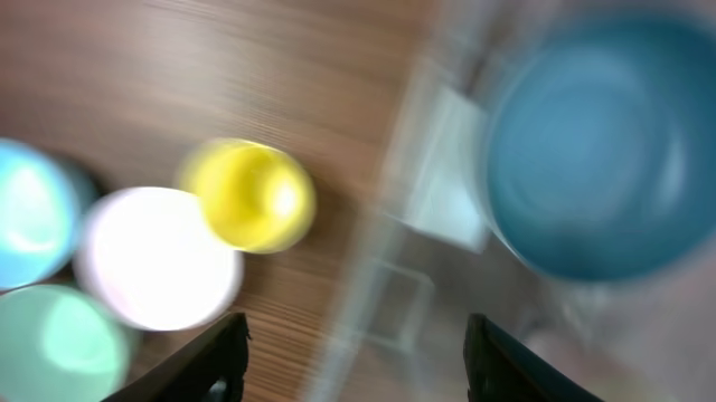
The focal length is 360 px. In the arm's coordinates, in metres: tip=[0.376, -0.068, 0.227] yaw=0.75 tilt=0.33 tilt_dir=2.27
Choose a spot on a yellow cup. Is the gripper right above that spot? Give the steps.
Yellow cup: at (250, 183)
Going straight down, the gripper lands at: (353, 206)
Error right in the picture: about -0.087 m
Error up in the picture: about 0.021 m
Picture right, in the arm's axes = (cos(yaw), sin(yaw)) = (cos(0.75), sin(0.75)) = (0.732, 0.682)
Picture up, in the arm's axes = (-sin(yaw), cos(yaw)) = (-0.682, 0.732)
Move = error right * picture right + error up * picture up = -0.087 * (0.732, 0.682) + 0.021 * (-0.682, 0.732) = (-0.078, -0.044) m
New position = tip + move = (0.376, -0.068) + (-0.078, -0.044) = (0.298, -0.112) m
Length of the move = sqrt((-0.078)^2 + (-0.044)^2) = 0.090 m
Lined up (within 0.02 m)? 0.090 >= 0.02, so no
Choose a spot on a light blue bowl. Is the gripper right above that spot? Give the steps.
Light blue bowl: at (40, 202)
Going straight down, the gripper lands at: (353, 206)
Error right in the picture: about -0.283 m
Error up in the picture: about 0.000 m
Picture right, in the arm's axes = (cos(yaw), sin(yaw)) = (cos(0.75), sin(0.75)) = (0.732, 0.682)
Picture up, in the arm's axes = (-sin(yaw), cos(yaw)) = (-0.682, 0.732)
Move = error right * picture right + error up * picture up = -0.283 * (0.732, 0.682) + 0.000 * (-0.682, 0.732) = (-0.207, -0.193) m
New position = tip + move = (0.376, -0.068) + (-0.207, -0.193) = (0.169, -0.261) m
Length of the move = sqrt((-0.207)^2 + (-0.193)^2) = 0.283 m
Lined up (within 0.02 m)? 0.283 >= 0.02, so no
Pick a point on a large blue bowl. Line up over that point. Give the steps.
Large blue bowl: at (600, 165)
Going straight down, the gripper lands at: (353, 206)
Error right in the picture: about 0.209 m
Error up in the picture: about 0.041 m
Picture right, in the arm's axes = (cos(yaw), sin(yaw)) = (cos(0.75), sin(0.75)) = (0.732, 0.682)
Picture up, in the arm's axes = (-sin(yaw), cos(yaw)) = (-0.682, 0.732)
Move = error right * picture right + error up * picture up = 0.209 * (0.732, 0.682) + 0.041 * (-0.682, 0.732) = (0.125, 0.173) m
New position = tip + move = (0.376, -0.068) + (0.125, 0.173) = (0.501, 0.105) m
Length of the move = sqrt(0.125^2 + 0.173^2) = 0.213 m
Lined up to begin with (within 0.02 m)? 0.213 >= 0.02, so no
